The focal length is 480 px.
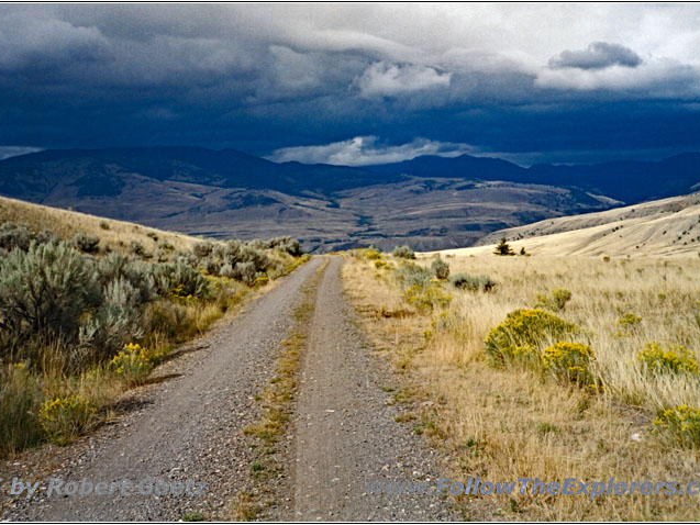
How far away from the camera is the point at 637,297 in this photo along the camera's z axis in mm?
16109

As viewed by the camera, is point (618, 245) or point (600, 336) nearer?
point (600, 336)

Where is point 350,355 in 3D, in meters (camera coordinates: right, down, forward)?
(-0.01, 2.05, 10.62)

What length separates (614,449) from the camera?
5367 mm

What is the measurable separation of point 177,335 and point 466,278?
13.8 meters

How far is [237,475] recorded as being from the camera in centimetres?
520

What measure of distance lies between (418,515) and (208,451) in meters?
2.66

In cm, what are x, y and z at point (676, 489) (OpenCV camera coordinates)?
(299, 208, 459)

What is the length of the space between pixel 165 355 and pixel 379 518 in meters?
8.32

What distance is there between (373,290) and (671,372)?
16619mm

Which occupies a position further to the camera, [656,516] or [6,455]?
[6,455]

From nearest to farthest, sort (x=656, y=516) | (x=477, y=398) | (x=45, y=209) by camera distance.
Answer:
1. (x=656, y=516)
2. (x=477, y=398)
3. (x=45, y=209)

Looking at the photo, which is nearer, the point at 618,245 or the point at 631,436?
the point at 631,436

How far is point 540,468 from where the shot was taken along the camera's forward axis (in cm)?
493

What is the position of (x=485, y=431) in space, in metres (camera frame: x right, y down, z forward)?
(1.64, 2.06, 5.98)

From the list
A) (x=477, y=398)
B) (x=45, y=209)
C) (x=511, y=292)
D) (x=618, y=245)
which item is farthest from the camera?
(x=618, y=245)

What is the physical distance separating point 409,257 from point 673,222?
51232mm

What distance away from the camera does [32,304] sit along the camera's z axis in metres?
9.71

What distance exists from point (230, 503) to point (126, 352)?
641 centimetres

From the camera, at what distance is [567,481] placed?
478cm

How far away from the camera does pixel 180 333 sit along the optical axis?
533 inches

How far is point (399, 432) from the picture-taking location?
6299 mm

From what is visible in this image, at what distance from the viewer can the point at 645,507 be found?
435cm
